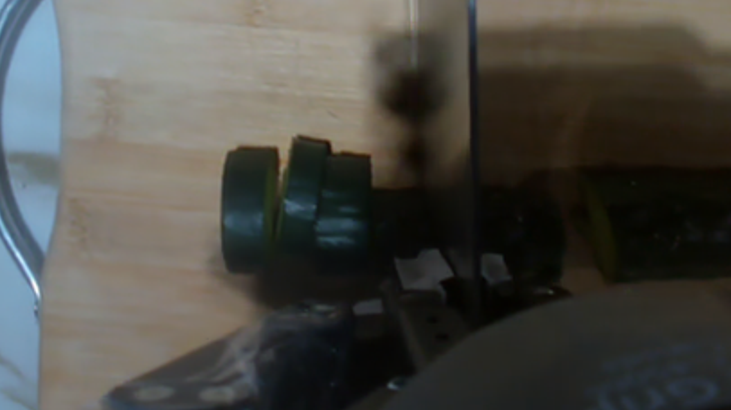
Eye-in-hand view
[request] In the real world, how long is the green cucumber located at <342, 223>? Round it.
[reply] 3 cm
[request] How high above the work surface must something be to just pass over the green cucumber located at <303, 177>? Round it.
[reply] 5 cm
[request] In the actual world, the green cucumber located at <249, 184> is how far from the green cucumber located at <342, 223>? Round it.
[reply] 3 cm
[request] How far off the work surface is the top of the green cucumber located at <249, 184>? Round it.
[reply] 5 cm
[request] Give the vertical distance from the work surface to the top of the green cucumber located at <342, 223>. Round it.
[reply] 5 cm
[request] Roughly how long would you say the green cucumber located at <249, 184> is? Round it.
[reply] 4 cm
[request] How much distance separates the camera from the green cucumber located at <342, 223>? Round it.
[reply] 22 cm
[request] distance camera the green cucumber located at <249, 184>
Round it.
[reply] 22 cm
